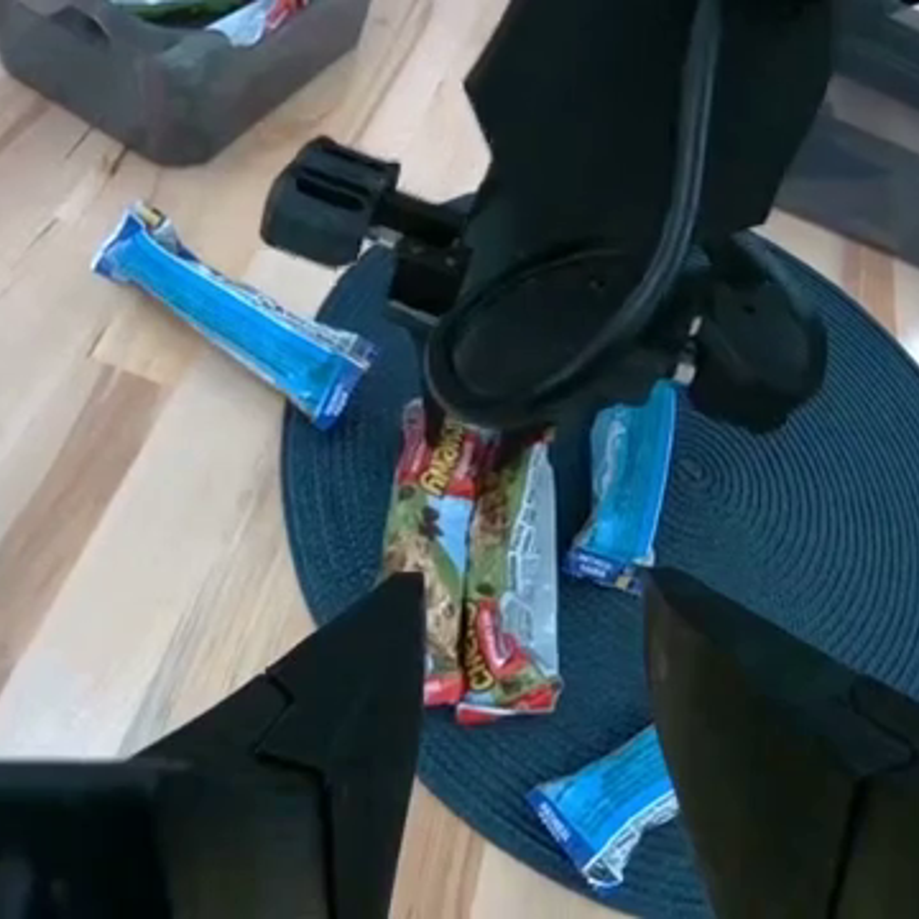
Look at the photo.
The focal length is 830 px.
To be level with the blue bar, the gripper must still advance 24.8 centimeters.
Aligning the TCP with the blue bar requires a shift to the right.
